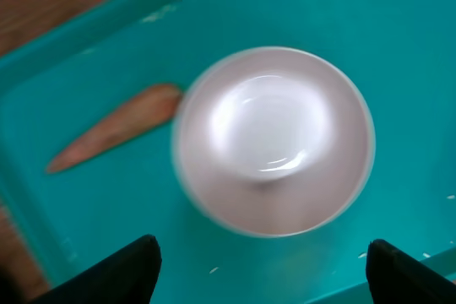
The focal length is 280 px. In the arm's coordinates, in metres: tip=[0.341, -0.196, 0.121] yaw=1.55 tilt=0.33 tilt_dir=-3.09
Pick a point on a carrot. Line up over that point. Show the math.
Carrot: pixel (149, 109)
Spot straight below the gripper: (266, 177)
Error right in the picture ≈ -0.081 m
Error up in the picture ≈ 0.049 m
Picture right, in the arm's axes = (cos(yaw), sin(yaw)) = (cos(1.55), sin(1.55)) = (0.021, 1.000)
Picture up, in the arm's axes = (-sin(yaw), cos(yaw)) = (-1.000, 0.021)
Move = error right * picture right + error up * picture up = -0.081 * (0.021, 1.000) + 0.049 * (-1.000, 0.021) = (-0.051, -0.080) m
Goal = tip + move = (0.341, -0.196) + (-0.051, -0.080) = (0.290, -0.276) m
Length of the move = sqrt((-0.051)^2 + (-0.080)^2) = 0.095 m
Lined up to begin with (within 0.02 m)? 0.095 >= 0.02, so no
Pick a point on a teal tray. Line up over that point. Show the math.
Teal tray: pixel (433, 56)
Spot straight below the gripper: (266, 177)
Error right in the picture ≈ 0.122 m
Error up in the picture ≈ 0.092 m
Picture right, in the arm's axes = (cos(yaw), sin(yaw)) = (cos(1.55), sin(1.55)) = (0.021, 1.000)
Picture up, in the arm's axes = (-sin(yaw), cos(yaw)) = (-1.000, 0.021)
Move = error right * picture right + error up * picture up = 0.122 * (0.021, 1.000) + 0.092 * (-1.000, 0.021) = (-0.089, 0.124) m
Goal = tip + move = (0.341, -0.196) + (-0.089, 0.124) = (0.252, -0.072) m
Length of the move = sqrt((-0.089)^2 + 0.124^2) = 0.153 m
Lined up to begin with (within 0.02 m)? 0.153 >= 0.02, so no
